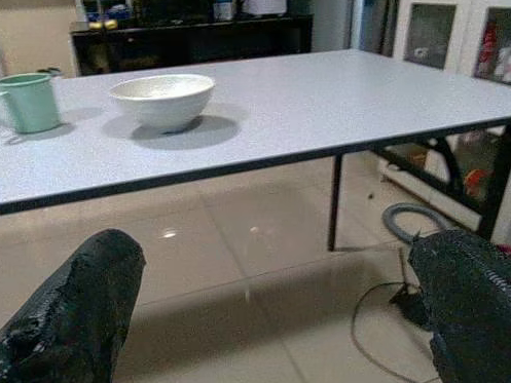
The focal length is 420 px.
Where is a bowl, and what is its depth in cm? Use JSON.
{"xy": [183, 103], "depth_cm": 55.3}
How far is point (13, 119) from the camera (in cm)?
60.2
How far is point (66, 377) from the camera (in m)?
0.06
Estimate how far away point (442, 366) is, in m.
0.09
